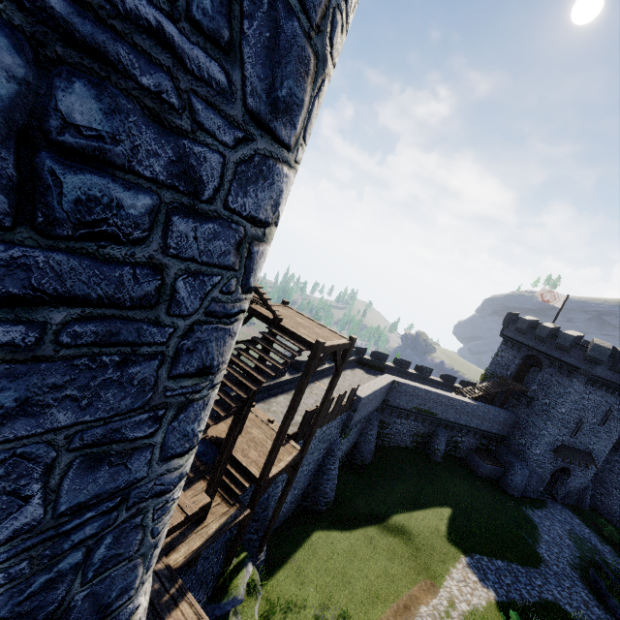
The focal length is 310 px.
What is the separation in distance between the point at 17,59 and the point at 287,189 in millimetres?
1862

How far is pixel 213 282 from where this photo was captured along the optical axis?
2.48 metres

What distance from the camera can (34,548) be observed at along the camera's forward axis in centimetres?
220

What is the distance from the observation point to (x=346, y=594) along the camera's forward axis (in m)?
16.7

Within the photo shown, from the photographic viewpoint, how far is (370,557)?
64.1ft

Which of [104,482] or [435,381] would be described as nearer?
[104,482]

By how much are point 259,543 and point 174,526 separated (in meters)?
11.6

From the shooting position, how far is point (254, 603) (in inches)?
538

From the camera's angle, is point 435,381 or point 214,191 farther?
point 435,381

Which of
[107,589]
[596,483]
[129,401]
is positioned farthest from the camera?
[596,483]

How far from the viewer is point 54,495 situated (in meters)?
2.15

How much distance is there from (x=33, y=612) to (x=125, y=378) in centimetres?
209

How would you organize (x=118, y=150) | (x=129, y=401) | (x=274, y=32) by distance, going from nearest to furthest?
(x=118, y=150)
(x=274, y=32)
(x=129, y=401)

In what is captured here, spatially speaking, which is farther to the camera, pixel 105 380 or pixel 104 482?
pixel 104 482

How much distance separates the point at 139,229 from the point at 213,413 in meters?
15.3

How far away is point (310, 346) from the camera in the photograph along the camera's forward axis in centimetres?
1089

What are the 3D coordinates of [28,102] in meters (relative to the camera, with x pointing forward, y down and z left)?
(1.28, -0.86, 1.16)

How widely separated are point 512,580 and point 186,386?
93.5 feet

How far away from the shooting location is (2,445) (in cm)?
175

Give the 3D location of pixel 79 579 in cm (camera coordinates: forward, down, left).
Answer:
(269, 234, 200)

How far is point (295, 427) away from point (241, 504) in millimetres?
6312

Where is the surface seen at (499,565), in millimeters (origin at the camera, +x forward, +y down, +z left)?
(21219, 17472, -12963)

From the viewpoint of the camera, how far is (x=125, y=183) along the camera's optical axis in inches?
66.4
